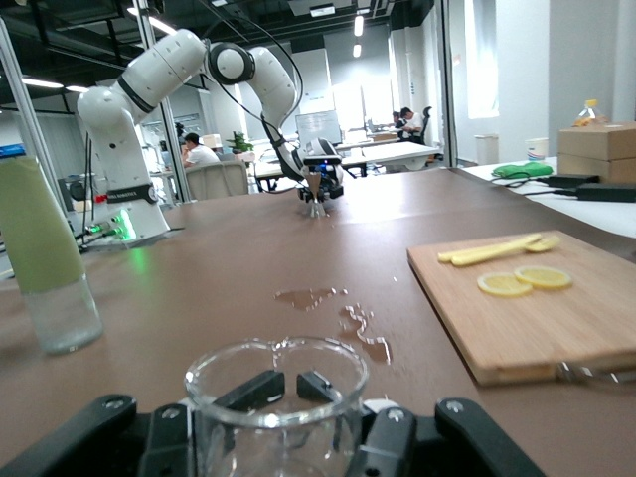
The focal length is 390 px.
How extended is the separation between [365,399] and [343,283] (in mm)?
257

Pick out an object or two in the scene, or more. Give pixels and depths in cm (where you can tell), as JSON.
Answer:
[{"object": "jigger", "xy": [314, 189], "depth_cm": 102.9}, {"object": "wet spill", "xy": [375, 348], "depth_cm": 38.7}, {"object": "clear glass cup", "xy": [231, 437]}, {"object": "green bottle", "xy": [40, 258], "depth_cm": 44.2}, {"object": "wooden board", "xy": [556, 329], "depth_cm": 34.2}]

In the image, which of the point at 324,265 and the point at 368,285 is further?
the point at 324,265

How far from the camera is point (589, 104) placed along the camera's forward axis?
1.300 metres

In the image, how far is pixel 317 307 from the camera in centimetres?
49.5

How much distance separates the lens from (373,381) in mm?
337

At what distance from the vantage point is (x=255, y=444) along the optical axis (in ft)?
0.354

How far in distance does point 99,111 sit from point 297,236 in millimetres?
557

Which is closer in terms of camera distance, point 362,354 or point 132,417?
point 132,417

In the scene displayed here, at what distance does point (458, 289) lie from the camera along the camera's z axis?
0.447 meters

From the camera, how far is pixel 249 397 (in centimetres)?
12.5

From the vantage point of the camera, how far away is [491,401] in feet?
0.956

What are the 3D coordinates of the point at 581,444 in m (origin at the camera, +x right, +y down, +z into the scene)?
(0.168, 0.131, 0.245)

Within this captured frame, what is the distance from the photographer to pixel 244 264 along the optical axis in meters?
0.712

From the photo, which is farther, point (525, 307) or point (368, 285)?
point (368, 285)

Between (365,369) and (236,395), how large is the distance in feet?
0.149

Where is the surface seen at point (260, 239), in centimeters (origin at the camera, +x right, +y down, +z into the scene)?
(-13.6, -0.1, 87.8)

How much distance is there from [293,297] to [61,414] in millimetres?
286
